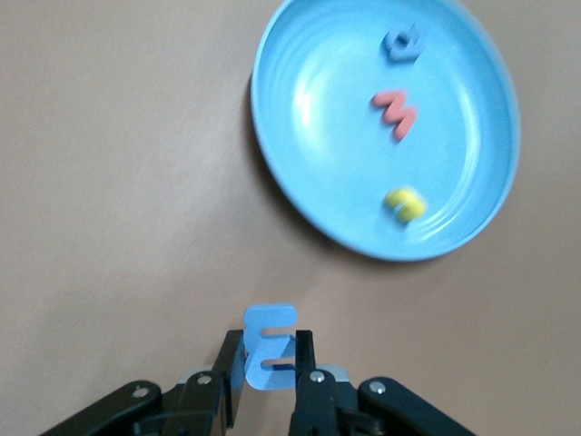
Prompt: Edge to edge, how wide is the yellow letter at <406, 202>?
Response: 1.6 cm

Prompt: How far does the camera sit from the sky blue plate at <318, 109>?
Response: 23.9 cm

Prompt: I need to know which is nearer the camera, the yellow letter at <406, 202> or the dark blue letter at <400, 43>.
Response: the yellow letter

